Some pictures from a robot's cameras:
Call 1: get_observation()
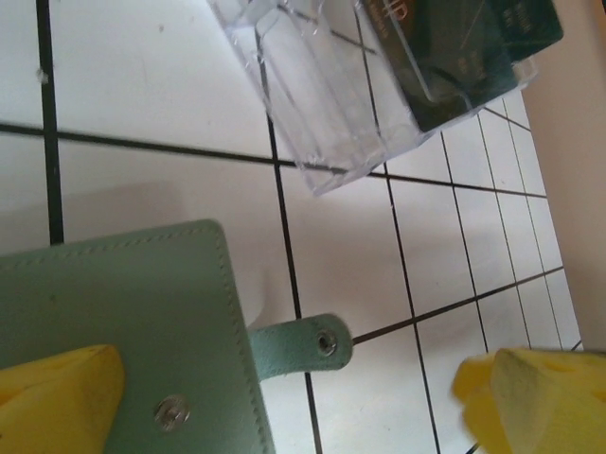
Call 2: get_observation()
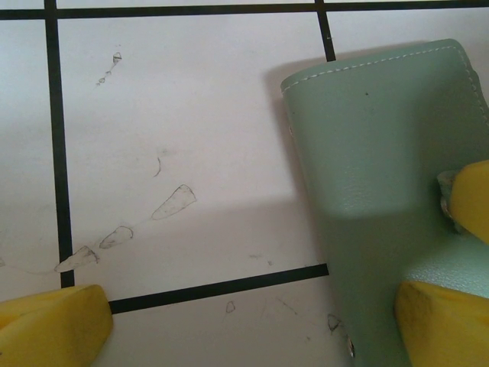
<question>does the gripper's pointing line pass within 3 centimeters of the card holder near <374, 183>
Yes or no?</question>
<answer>No</answer>
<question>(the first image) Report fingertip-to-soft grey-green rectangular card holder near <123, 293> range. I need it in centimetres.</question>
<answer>Around 5.3 centimeters</answer>
